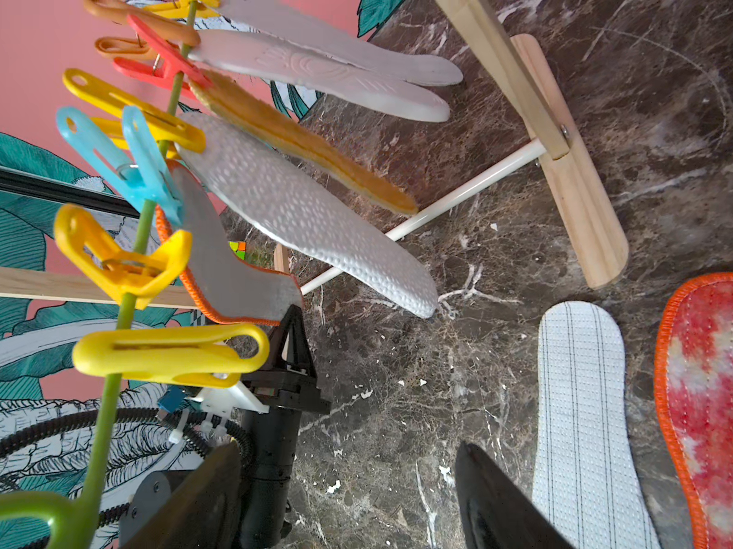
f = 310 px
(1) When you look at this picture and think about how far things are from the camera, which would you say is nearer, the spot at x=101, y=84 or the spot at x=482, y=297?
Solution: The spot at x=101, y=84
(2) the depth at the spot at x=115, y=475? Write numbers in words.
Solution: Six hundred four millimetres
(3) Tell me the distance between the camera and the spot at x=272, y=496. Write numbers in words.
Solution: Two hundred fifty-six millimetres
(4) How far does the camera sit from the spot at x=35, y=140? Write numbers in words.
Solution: Five hundred fifty-three millimetres
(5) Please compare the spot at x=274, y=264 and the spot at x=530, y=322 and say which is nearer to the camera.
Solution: The spot at x=530, y=322
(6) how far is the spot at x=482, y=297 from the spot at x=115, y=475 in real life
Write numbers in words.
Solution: Eight hundred eight millimetres
